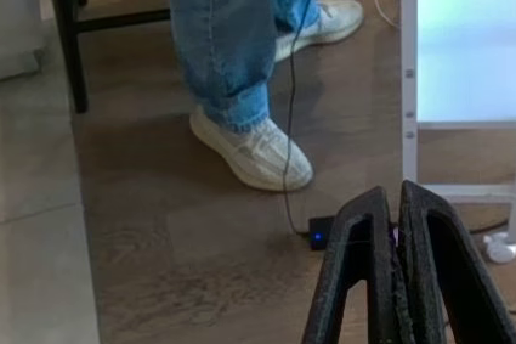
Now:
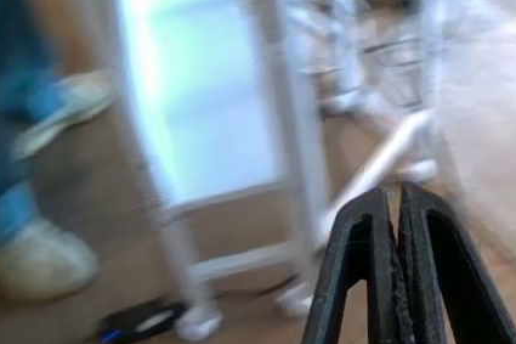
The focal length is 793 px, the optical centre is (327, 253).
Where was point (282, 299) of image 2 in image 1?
[488, 241]
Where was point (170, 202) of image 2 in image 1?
[415, 119]
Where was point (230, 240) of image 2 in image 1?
[441, 178]
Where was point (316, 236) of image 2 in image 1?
out of view
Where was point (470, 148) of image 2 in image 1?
out of view
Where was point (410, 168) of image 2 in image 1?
out of view
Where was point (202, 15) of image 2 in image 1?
out of view
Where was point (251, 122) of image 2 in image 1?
[503, 64]
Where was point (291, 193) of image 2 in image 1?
out of view
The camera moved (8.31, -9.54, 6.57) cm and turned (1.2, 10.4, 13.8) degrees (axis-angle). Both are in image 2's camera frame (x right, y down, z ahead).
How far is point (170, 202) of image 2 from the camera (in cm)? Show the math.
Same point in image 1: (415, 119)
Lens distortion: small
Without the rotation = (415, 119) rotated by (-1.2, -10.4, -13.8) degrees = (240, 136)
Shift in x = 240 - 170 = 70 px
Pixels from centre = 240 - 327 = -87 px
Depth = (focal length * move right - pixels from centre * move ahead) / shift = (793 * 8.31 - (-87) * 6.57) / 70 = (6589.83 - (-571.59)) / 70 = 7161.42 / 70 = 102.3 cm
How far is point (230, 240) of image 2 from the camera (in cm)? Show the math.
Same point in image 1: (441, 178)
Lens distortion: small
Without the rotation = (441, 178) rotated by (-1.2, -10.4, -13.8) degrees = (279, 188)
Shift in y = 188 - 240 = -52 px
Pixels from centre = 188 - 253 = -65 px
Depth = (focal length * move down - pixels from centre * move ahead) / shift = (793 * (-9.54) - (-65) * 6.57) / (-52) = (-7565.22 - (-427.05)) / (-52) = -7138.17 / (-52) = 137.3 cm
